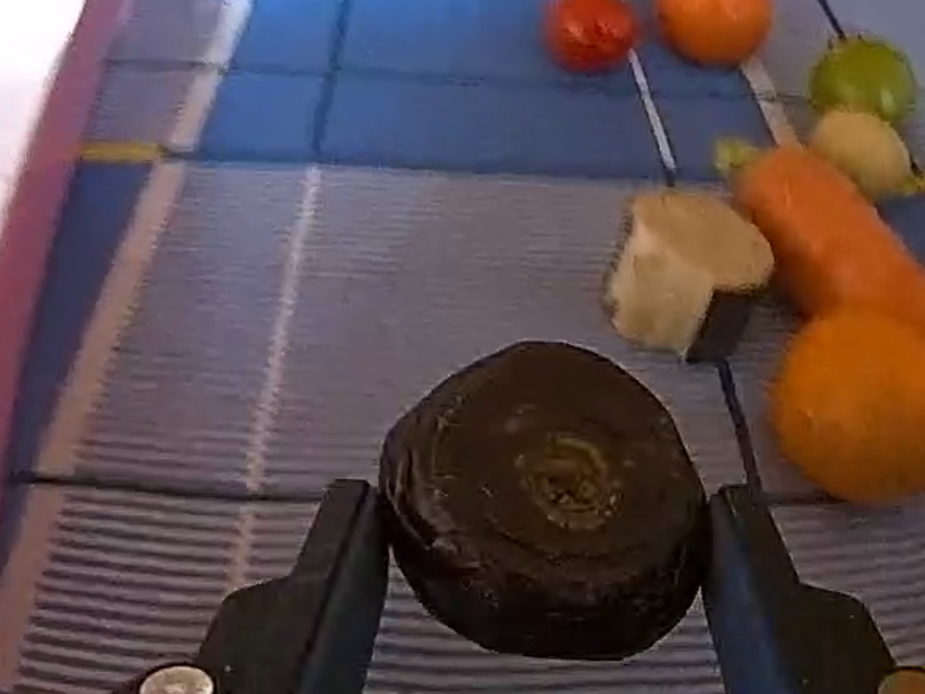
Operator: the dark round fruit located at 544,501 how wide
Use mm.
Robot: 38mm.
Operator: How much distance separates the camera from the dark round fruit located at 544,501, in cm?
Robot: 11.1cm.
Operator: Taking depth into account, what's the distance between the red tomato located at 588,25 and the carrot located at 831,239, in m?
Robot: 0.118m.
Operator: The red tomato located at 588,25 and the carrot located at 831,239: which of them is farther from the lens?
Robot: The red tomato.
